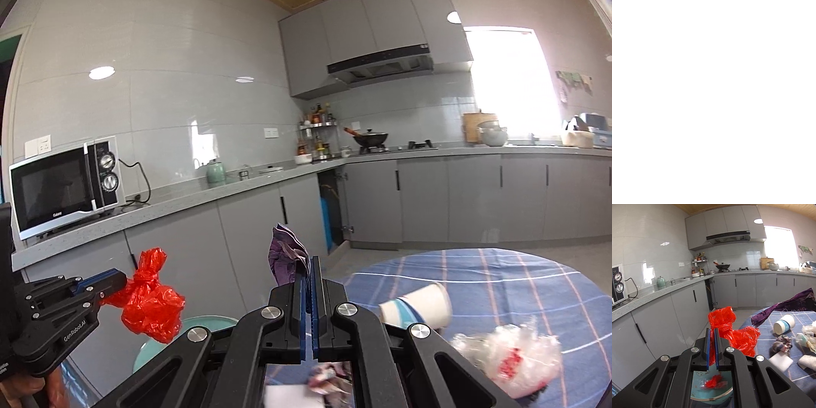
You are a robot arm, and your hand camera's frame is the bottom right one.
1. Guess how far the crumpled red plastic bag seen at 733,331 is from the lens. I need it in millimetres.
139 millimetres
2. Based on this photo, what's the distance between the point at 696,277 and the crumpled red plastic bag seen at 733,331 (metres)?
1.77 metres
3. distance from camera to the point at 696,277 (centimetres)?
177 centimetres
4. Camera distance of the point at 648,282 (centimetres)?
107 centimetres
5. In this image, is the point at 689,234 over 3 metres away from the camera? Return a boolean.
false
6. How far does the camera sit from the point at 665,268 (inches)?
53 inches
